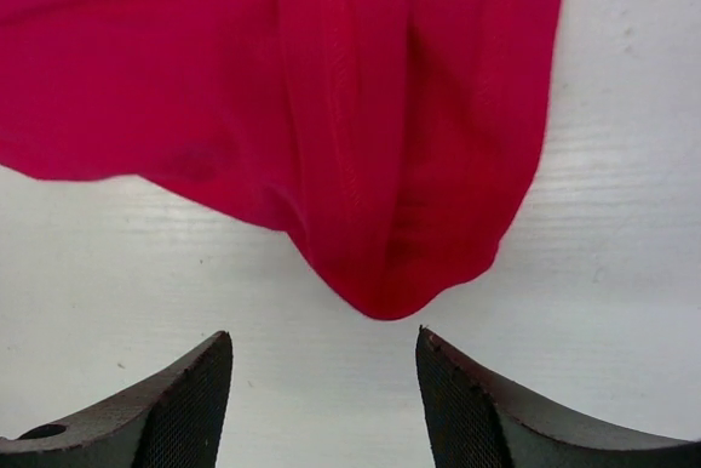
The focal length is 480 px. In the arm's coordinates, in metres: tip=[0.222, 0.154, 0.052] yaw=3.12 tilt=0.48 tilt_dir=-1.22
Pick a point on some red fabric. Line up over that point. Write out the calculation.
Red fabric: at (361, 117)
Where the gripper would land: (337, 301)
Gap right in the picture ~ 0.007 m
Gap up in the picture ~ 0.061 m
Picture right, in the arm's axes = (cos(yaw), sin(yaw)) = (cos(3.12), sin(3.12)) = (-1.000, 0.022)
Picture up, in the arm's axes = (-sin(yaw), cos(yaw)) = (-0.022, -1.000)
Move = gap right * picture right + gap up * picture up = 0.007 * (-1.000, 0.022) + 0.061 * (-0.022, -1.000) = (-0.008, -0.061) m
New position = tip + move = (0.222, 0.154) + (-0.008, -0.061) = (0.214, 0.093) m
Length of the move = sqrt((-0.008)**2 + (-0.061)**2) = 0.062 m
Lined up already (within 0.02 m)? 0.062 >= 0.02, so no
